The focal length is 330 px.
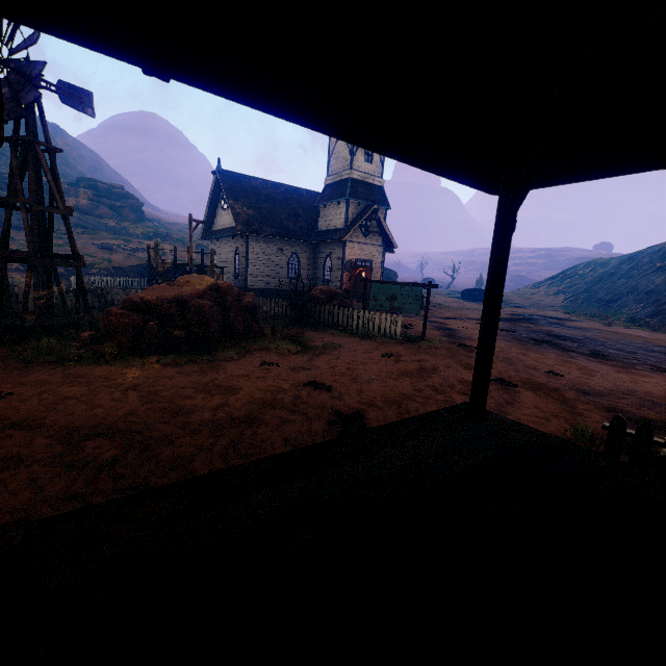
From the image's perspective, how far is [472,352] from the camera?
39.2 feet

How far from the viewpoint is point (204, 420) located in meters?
5.23

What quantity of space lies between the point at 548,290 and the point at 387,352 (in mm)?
53687

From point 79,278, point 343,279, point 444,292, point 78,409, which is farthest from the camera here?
point 444,292

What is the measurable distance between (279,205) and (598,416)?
2678 centimetres

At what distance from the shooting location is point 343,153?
2517cm

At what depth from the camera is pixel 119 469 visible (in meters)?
3.81

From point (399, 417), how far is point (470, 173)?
4038 mm

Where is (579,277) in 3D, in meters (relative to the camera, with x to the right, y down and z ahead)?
(39.52, -8.94, 53.47)

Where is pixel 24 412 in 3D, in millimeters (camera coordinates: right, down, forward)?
(-4691, 1210, 5062)

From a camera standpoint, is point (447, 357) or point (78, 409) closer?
point (78, 409)

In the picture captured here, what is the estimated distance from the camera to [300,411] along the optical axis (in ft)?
19.1

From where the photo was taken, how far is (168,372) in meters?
7.40

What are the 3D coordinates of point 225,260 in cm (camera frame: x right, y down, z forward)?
(-934, -627, 2889)

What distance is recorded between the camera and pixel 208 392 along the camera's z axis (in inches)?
253

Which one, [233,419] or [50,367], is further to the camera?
[50,367]

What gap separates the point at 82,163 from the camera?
71.4 m

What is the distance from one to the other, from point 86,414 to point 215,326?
15.4 ft

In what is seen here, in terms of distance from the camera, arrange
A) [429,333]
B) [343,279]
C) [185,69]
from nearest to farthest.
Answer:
[185,69] → [429,333] → [343,279]

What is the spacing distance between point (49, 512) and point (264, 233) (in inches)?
935

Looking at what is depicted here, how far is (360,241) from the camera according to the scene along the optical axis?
25.8 meters

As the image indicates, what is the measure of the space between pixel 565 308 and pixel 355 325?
42557mm
